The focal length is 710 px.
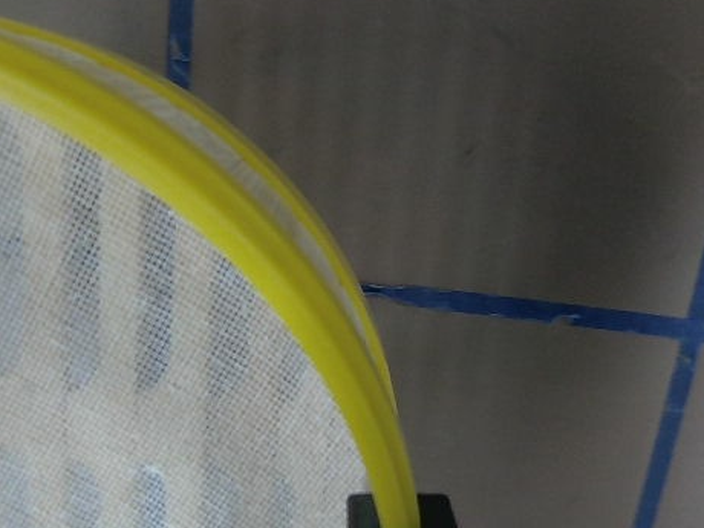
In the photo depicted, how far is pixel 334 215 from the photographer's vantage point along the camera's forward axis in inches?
12.09

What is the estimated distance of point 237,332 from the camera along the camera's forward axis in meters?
0.15

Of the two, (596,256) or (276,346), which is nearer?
(276,346)

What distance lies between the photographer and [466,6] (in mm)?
289

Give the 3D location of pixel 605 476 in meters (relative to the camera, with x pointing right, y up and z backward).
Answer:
(0.120, -0.101, -0.337)

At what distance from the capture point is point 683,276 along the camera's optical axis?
314 millimetres

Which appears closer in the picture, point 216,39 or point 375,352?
point 375,352

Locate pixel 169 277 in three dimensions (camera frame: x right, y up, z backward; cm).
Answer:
(-3.8, -0.3, -14.6)

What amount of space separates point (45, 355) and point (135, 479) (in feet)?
0.11

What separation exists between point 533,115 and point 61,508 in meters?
0.23

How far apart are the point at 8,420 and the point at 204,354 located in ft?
0.16

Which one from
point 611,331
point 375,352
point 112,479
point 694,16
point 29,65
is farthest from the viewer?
point 611,331

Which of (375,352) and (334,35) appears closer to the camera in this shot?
(375,352)

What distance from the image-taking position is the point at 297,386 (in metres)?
0.15

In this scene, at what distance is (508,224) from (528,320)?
0.04 meters

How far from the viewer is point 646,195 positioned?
30.5cm

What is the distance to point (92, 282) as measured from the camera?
0.15 meters

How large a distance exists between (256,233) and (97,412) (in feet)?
0.23

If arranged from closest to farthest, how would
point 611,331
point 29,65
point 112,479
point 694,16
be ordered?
point 29,65 < point 112,479 < point 694,16 < point 611,331

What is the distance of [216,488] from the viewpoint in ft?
0.53

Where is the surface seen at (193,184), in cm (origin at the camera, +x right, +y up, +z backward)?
(-2.4, 1.2, -10.9)

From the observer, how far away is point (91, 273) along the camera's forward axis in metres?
0.15

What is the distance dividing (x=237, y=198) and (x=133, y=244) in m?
0.04
